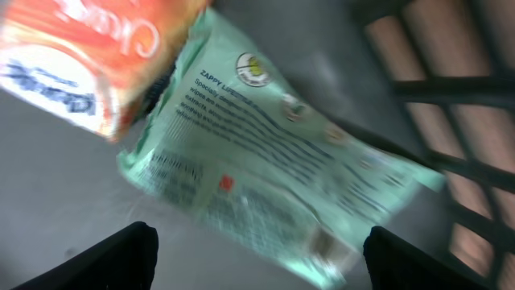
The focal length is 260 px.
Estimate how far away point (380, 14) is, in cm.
8.7
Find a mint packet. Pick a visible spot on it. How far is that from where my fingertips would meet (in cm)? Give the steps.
Where the fingertips would meet: pixel (255, 238), depth ≈ 9.5 cm
Mint packet: pixel (242, 156), depth ≈ 10.0 cm
Forward = object depth − fingertip depth = 10.0 − 9.5 = 0.5 cm
Right of the fingertips ≈ -0.5 cm
Down from the fingertips ≈ -3.0 cm
Straight-line distance = √(forward² + right² + down²) = √(0.5² + (-0.5)² + (-3.0)²) = 3.1 cm
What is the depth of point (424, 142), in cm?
11.1
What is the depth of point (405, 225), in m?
0.13
